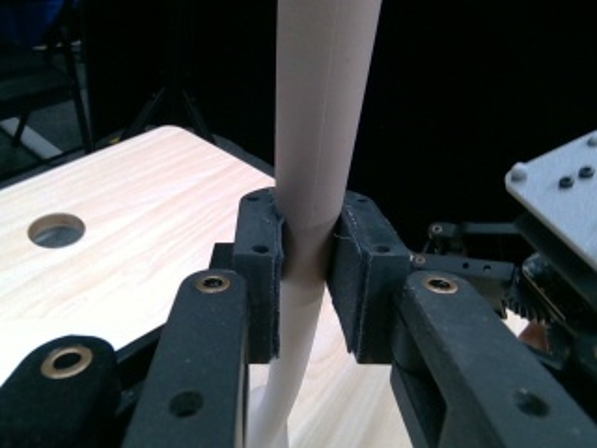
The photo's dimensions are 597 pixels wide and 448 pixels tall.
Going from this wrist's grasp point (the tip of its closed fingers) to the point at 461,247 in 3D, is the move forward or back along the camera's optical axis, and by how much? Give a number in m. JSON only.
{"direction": "forward", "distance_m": 0.111}

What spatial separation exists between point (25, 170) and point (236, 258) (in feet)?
5.105

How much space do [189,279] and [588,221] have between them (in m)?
0.142

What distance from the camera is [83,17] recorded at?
103.5 cm

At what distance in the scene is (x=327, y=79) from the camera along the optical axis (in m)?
0.074

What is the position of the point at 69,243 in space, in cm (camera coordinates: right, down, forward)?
(-22.1, 1.9, 37.8)

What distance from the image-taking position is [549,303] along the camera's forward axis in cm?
18.1

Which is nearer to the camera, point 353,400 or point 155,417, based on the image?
point 155,417

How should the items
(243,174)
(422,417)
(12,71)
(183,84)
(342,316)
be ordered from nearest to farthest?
1. (422,417)
2. (342,316)
3. (243,174)
4. (12,71)
5. (183,84)

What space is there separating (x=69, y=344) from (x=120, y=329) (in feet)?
0.939

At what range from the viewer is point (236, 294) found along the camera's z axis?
72mm

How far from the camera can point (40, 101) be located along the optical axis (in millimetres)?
991

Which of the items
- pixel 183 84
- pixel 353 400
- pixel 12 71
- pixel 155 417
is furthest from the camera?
pixel 183 84

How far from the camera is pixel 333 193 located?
93mm

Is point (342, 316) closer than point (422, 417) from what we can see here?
No

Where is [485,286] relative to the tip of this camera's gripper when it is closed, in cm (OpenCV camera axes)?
(8.7, 2.8, 8.9)

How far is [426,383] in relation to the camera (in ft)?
0.252

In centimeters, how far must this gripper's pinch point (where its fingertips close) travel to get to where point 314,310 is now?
2.5

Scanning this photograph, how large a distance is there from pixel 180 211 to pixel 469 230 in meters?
0.313

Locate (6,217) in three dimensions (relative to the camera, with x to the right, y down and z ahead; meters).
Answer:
(-0.280, -0.006, 0.371)

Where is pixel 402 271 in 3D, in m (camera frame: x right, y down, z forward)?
(0.021, 0.010, 0.083)

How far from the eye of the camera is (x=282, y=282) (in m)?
0.109

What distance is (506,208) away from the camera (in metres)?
1.169

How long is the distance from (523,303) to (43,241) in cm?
39.2

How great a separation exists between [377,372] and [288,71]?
326 millimetres

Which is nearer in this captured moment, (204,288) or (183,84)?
(204,288)

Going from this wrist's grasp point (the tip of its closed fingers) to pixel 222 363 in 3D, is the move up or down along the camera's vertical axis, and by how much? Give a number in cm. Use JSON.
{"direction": "down", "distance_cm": 1.7}
